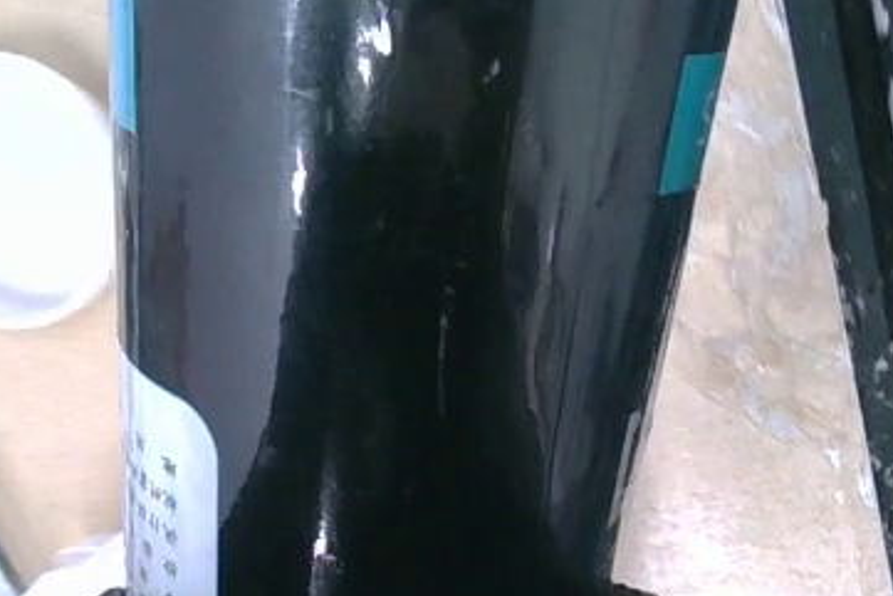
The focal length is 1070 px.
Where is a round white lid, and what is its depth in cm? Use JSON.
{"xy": [1, 149], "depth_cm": 26.4}
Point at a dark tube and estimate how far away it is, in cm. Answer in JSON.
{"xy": [424, 21], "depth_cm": 8.6}
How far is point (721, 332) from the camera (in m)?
0.230
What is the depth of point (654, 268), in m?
0.106
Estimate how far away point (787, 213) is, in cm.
22.1
